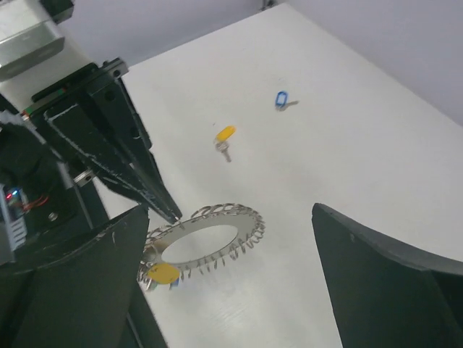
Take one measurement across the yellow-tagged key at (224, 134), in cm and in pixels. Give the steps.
Actual size ≈ 4.7 cm
Endpoints: (218, 140), (234, 126)
Size in pixels = sqrt((234 - 218)^2 + (140 - 126)^2) = 21 px
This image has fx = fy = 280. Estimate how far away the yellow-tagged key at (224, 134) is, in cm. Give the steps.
Depth = focal length * actual size / size in pixels = 280 * 4.7 / 21 = 62.7 cm
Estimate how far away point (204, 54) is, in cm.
73.9
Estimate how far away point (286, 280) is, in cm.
44.7
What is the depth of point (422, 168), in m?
0.54
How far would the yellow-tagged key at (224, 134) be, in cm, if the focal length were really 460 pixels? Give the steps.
Depth = focal length * actual size / size in pixels = 460 * 4.7 / 21 = 103.0 cm
